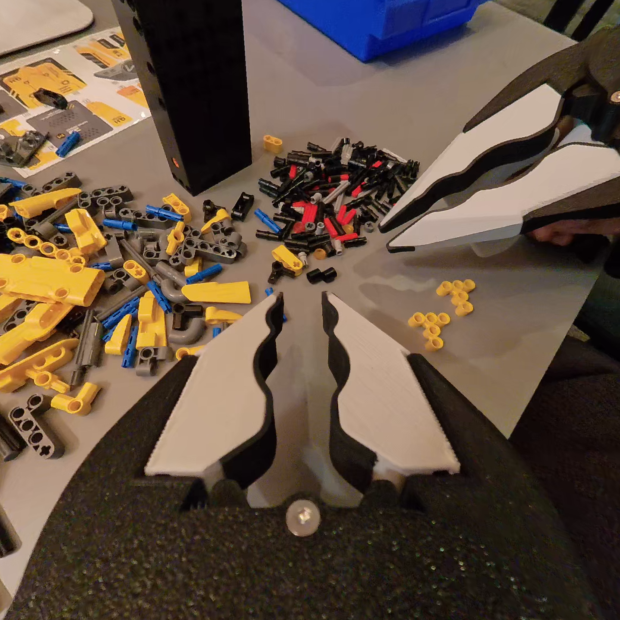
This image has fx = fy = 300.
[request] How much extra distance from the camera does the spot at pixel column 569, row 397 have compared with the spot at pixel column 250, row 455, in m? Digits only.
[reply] 0.131
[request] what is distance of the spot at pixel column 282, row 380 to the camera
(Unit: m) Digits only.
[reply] 0.166
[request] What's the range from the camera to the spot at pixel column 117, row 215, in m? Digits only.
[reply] 0.199
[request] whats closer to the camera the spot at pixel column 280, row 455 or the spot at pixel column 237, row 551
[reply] spot at pixel column 237, row 551
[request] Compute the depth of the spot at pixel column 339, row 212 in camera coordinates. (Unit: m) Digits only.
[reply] 0.224
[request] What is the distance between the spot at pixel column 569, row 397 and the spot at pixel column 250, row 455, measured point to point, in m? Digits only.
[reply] 0.227
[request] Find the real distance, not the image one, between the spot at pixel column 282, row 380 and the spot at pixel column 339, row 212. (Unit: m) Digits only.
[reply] 0.130
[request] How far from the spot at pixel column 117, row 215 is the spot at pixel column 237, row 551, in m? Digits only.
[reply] 0.216
